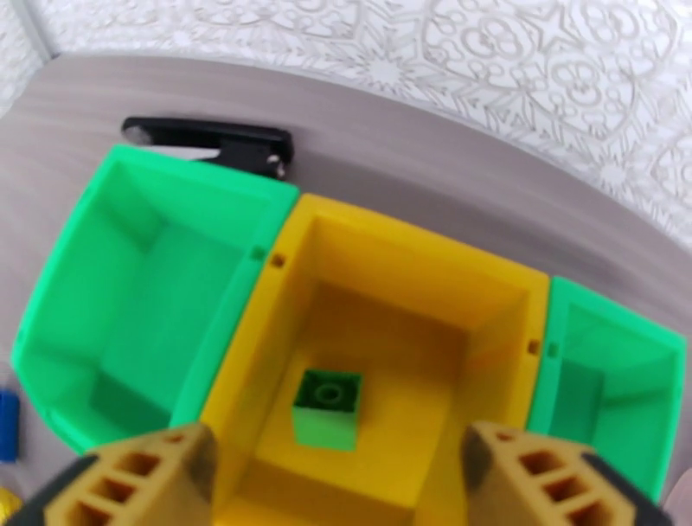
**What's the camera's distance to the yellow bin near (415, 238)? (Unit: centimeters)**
15.0 cm

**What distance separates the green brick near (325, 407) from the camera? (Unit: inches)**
6.5 in

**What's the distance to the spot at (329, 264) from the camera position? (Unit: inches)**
7.5 in

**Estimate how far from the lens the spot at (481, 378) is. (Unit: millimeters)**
165 mm

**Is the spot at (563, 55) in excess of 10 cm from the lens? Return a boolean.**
true

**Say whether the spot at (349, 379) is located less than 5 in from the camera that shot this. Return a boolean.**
false

